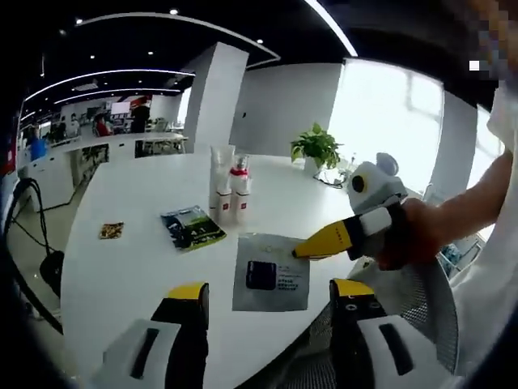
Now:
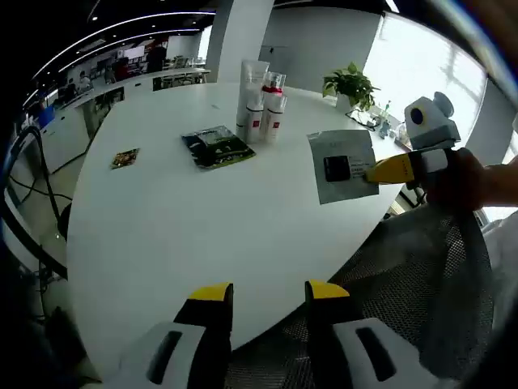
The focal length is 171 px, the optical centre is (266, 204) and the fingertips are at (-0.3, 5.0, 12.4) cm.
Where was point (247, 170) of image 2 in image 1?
[219, 252]
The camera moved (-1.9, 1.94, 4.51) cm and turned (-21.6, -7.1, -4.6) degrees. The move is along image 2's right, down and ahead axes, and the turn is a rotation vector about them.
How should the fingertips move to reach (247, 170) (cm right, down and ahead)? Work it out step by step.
In image 1: (219, 252)
Lens distortion: too large to triangulate
Estimated depth ~ 29.5 cm
Right of the camera = (x - centre x) * depth / focal length = (247 - 266) * 29.5 / 171 = -3.3 cm
Down from the camera = (y - centre y) * depth / focal length = (170 - 204) * 29.5 / 171 = -5.9 cm
From the fingertips = (right, down, depth) - fingertips = (-3.3, -5.9, 29.5) - (-0.3, 5.0, 12.4) = (-3.0, -10.9, 17.1) cm
Would closing now pinch that exact spot? no
